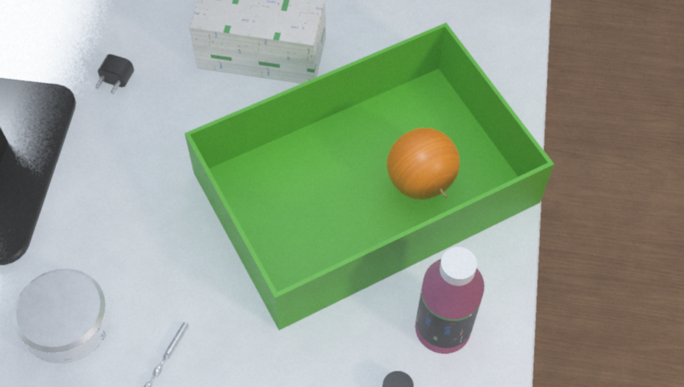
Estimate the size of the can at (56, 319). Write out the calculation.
True size ≈ 8.3 cm
Opposite edges: (23, 341), (102, 289)
Size in the image = √((102 - 23)² + (341 - 289)²) = 95 px
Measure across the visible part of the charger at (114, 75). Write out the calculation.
True size ≈ 3.4 cm
Opposite edges: (99, 67), (126, 82)
Size in the image = √((126 - 99)² + (82 - 67)²) = 31 px
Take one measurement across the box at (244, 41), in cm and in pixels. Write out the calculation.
True size ≈ 14.3 cm
Opposite edges: (192, 41), (324, 41)
Size in the image = 324 - 192 = 132 px
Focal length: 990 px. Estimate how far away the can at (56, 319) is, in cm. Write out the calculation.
Distance = focal length · true size / size in the image = 990 · 8.3 / 95 = 86.5 cm
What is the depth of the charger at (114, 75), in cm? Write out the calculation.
Distance = focal length · true size / size in the image = 990 · 3.4 / 31 = 108.6 cm
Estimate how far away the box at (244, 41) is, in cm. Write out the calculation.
Distance = focal length · true size / size in the image = 990 · 14.3 / 132 = 107.2 cm
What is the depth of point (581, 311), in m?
1.74
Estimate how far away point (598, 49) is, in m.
2.03
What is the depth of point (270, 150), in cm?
104.6
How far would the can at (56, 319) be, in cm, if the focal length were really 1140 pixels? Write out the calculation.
Distance = focal length · true size / size in the image = 1140 · 8.3 / 95 = 99.6 cm
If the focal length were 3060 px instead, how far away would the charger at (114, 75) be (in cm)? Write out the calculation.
Distance = focal length · true size / size in the image = 3060 · 3.4 / 31 = 335.6 cm
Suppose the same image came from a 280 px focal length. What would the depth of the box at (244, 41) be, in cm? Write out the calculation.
Distance = focal length · true size / size in the image = 280 · 14.3 / 132 = 30.3 cm
